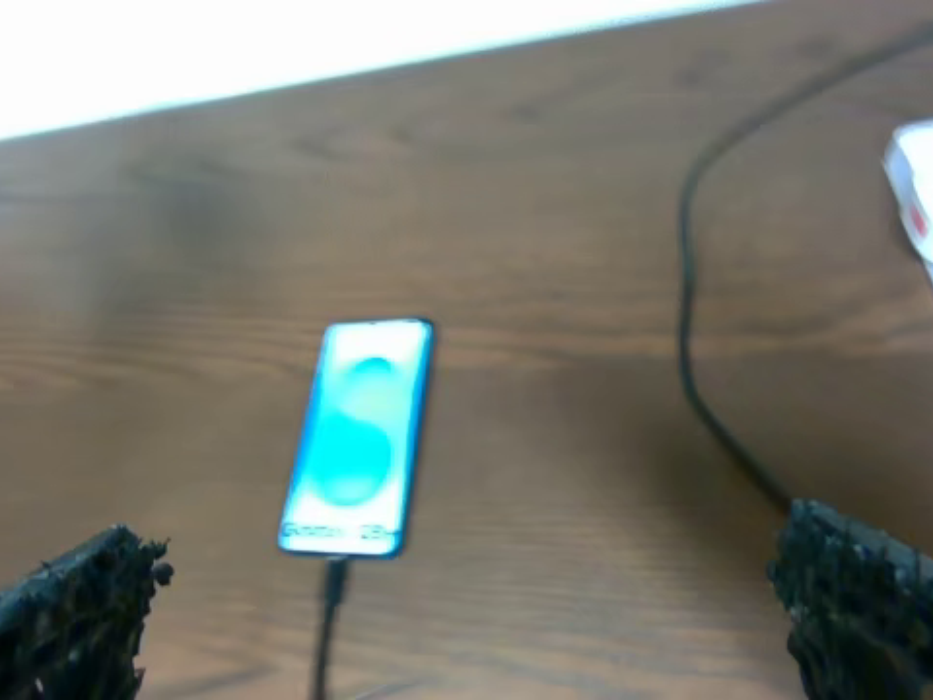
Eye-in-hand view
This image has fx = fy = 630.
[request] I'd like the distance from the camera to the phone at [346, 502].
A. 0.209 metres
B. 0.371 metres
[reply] B
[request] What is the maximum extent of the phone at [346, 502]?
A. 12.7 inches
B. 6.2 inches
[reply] B
